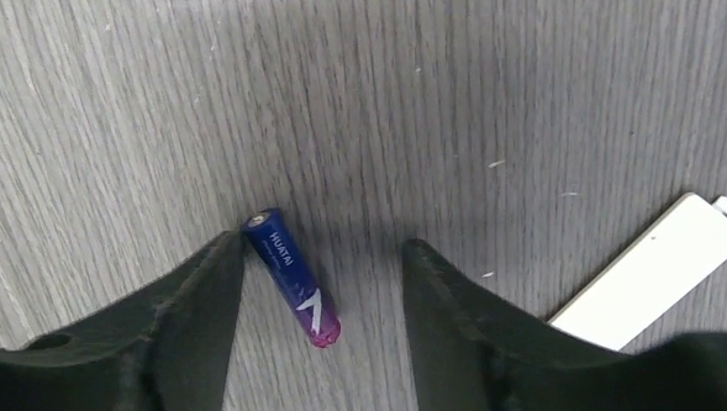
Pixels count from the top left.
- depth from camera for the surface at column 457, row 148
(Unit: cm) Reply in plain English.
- 14.0 cm from the camera.
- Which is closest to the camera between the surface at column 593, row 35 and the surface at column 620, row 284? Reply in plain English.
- Pretty sure it's the surface at column 593, row 35.
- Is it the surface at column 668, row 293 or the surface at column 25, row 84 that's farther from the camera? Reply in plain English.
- The farther one is the surface at column 668, row 293.
